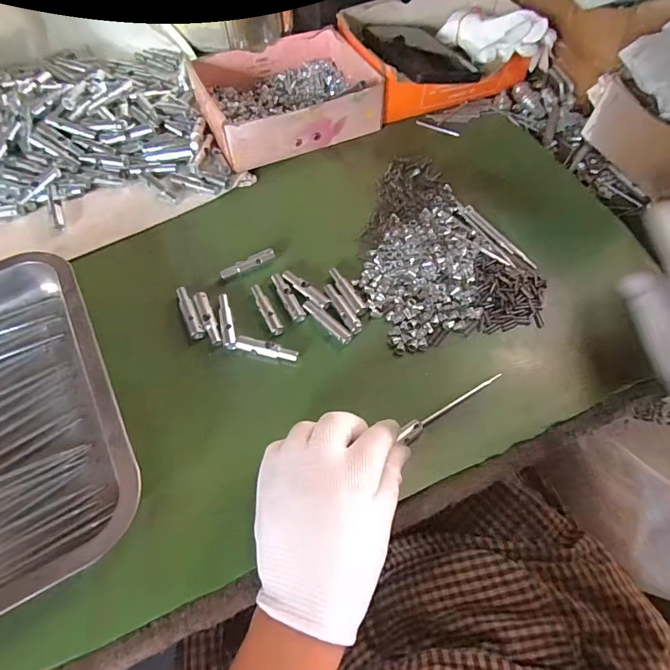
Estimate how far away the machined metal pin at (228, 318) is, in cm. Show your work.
Endpoints: (221, 293), (231, 350)
Actual size ≈ 4.8 cm
Size in the image = √((231 − 221)² + (350 − 293)²) = 58 px
Focal length ≈ 420 px
Depth = focal length × actual size / size in the image = 420 × 4.8 / 58 = 34.8 cm
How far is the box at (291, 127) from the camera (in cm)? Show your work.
Endpoints: (205, 121), (376, 70)
Actual size ≈ 19.4 cm
Size in the image = √((376 − 205)² + (121 − 70)²) = 178 px
Depth = focal length × actual size / size in the image = 420 × 19.4 / 178 = 45.8 cm
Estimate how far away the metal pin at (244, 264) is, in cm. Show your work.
Endpoints: (220, 277), (274, 252)
Actual size ≈ 5.4 cm
Size in the image = √((274 − 220)² + (277 − 252)²) = 60 px
Depth = focal length × actual size / size in the image = 420 × 5.4 / 60 = 37.8 cm
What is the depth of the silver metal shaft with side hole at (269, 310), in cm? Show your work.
Endpoints: (254, 285), (279, 335)
Actual size ≈ 4.8 cm
Size in the image = √((279 − 254)² + (335 − 285)²) = 56 px
Depth = focal length × actual size / size in the image = 420 × 4.8 / 56 = 36.0 cm
